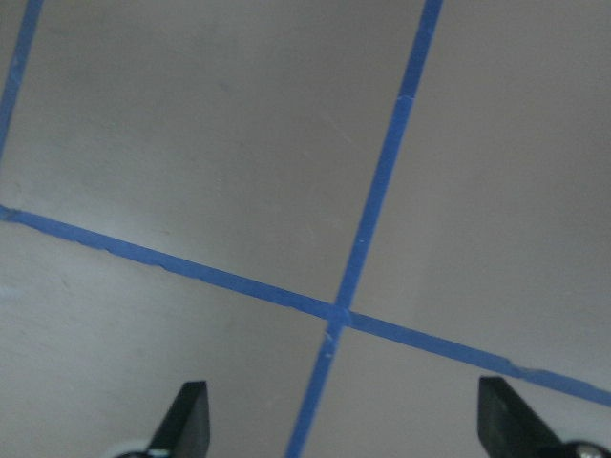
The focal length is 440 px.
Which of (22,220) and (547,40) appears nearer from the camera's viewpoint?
(547,40)

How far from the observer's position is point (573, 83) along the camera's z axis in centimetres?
26.0

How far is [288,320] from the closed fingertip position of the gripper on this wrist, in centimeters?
11.7

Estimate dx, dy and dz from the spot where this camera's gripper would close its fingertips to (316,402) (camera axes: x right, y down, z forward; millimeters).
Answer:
(-6, 50, 115)

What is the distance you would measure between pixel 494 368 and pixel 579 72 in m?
0.183

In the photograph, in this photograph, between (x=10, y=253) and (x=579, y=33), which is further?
(x=10, y=253)

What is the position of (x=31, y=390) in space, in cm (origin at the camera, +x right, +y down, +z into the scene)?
(-17.9, 10.5, 28.6)

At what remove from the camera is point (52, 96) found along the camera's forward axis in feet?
0.914

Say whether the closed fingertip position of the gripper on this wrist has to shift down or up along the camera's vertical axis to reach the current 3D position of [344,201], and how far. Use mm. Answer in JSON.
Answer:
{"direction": "up", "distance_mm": 74}

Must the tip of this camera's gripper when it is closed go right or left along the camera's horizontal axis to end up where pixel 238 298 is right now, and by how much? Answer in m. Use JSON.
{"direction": "left", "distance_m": 0.055}

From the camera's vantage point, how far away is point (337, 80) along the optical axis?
0.878ft

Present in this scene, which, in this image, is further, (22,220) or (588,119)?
(22,220)

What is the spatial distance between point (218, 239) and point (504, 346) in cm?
18.6

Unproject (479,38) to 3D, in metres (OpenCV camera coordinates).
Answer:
(0.102, -0.113, 0.262)

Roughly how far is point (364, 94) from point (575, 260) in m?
0.160

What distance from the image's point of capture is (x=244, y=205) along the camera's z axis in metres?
0.274

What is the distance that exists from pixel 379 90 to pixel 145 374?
0.229 m

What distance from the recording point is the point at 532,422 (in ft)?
0.375

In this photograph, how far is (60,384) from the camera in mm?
284

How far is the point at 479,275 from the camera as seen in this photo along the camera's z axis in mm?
267

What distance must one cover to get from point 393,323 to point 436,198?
80 mm

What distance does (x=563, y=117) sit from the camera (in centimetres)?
26.1

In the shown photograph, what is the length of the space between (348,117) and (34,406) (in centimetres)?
27.3

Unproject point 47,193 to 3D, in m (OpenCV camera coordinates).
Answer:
(-0.165, -0.023, 0.281)

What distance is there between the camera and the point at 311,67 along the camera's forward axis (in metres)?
0.268
